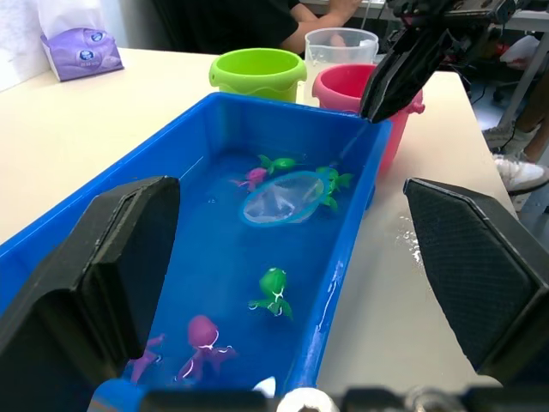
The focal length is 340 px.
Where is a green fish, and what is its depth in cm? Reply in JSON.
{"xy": [273, 281], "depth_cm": 23.7}
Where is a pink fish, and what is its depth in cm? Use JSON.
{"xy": [256, 175], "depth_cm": 36.4}
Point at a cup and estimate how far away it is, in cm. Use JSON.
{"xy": [252, 64], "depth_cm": 45.2}
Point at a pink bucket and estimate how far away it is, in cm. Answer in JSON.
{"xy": [338, 94], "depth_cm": 31.2}
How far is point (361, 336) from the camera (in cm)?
22.7
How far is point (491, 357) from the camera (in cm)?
6.5
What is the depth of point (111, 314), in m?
0.06
